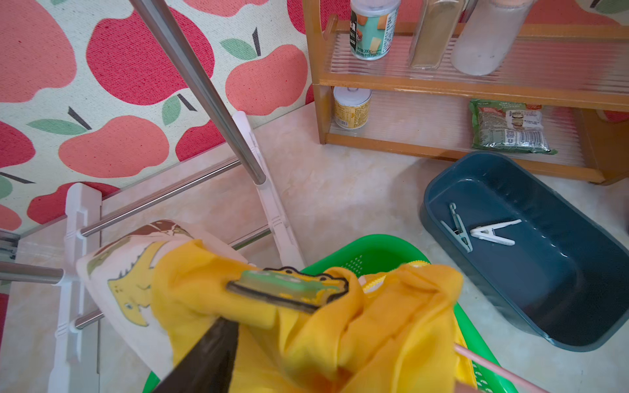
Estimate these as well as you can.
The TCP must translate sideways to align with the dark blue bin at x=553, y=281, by 14.2 inches right.
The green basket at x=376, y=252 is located 8.7 inches from the end effector's fingertips.
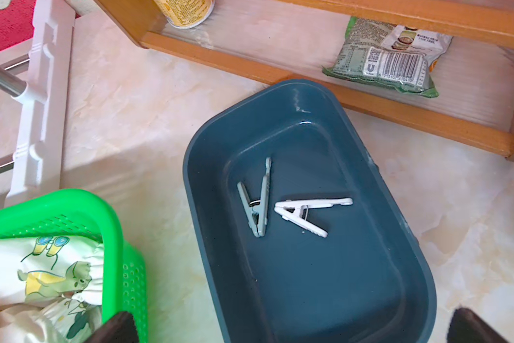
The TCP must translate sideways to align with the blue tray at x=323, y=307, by 1.2 inches right.
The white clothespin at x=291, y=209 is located 9.8 inches from the end effector's fingertips.
